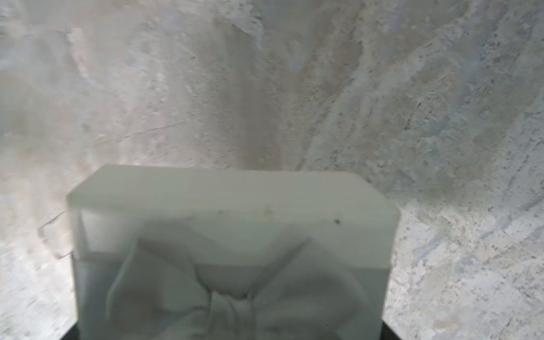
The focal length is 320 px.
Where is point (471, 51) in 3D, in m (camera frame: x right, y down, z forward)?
(0.076, -0.044, 0.137)

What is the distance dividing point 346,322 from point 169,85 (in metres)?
0.112

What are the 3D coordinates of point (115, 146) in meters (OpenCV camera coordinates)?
(-0.076, -0.011, 0.148)

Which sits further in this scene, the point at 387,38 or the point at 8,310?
the point at 8,310

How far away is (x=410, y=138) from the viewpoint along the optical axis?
0.145m

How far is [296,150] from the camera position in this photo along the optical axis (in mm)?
147

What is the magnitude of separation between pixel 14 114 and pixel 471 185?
0.697 feet

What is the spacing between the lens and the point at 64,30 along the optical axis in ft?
0.441

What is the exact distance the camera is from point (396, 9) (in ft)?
0.435

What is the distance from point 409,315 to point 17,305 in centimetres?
20.5

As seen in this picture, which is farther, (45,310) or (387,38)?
(45,310)

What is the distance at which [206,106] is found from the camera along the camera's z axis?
143 mm

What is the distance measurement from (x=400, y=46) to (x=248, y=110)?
6.5 centimetres

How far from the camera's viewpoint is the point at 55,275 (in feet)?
0.543

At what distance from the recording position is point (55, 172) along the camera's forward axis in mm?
151

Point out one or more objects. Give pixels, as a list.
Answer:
- grey bow (230, 320)

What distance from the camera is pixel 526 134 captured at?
0.144m

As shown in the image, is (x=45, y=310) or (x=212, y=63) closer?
(x=212, y=63)
